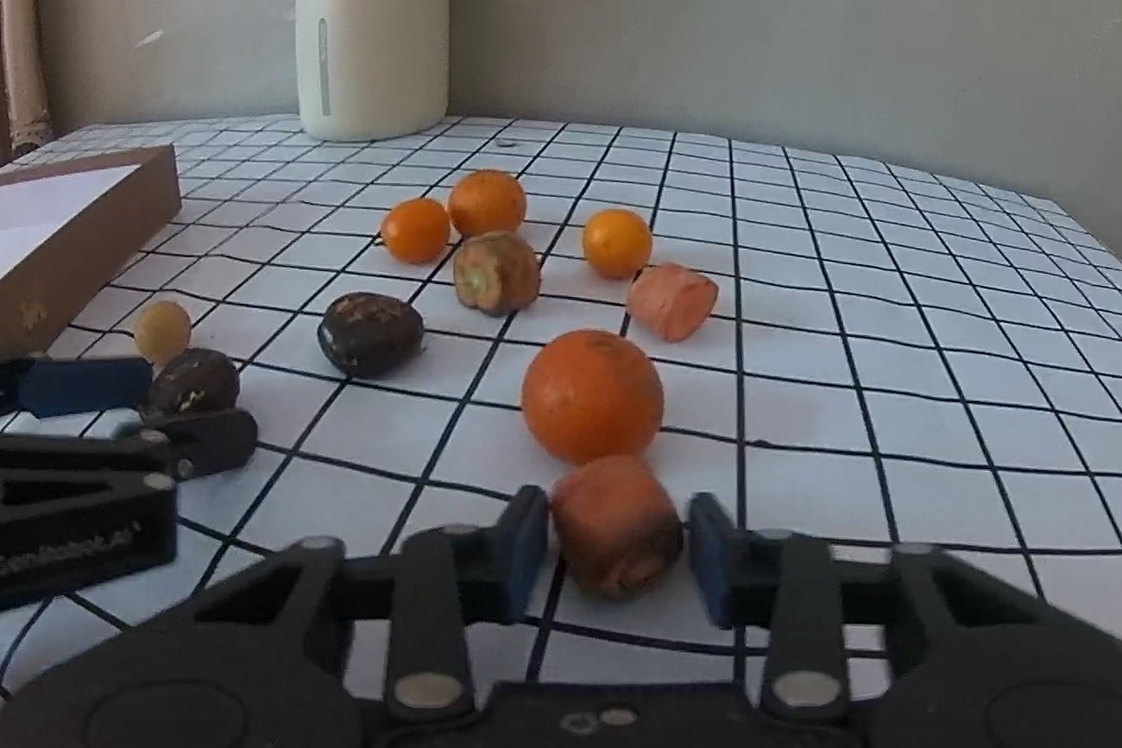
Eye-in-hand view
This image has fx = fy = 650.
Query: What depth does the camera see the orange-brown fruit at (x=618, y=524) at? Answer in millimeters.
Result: That's 132 mm.
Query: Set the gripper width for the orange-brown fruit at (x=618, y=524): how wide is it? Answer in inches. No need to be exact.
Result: Close to 1 in.
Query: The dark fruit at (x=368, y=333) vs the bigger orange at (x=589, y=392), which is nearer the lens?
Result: The closer one is the bigger orange.
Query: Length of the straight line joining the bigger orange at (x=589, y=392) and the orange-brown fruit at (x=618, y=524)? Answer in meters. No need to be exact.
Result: 0.06 m
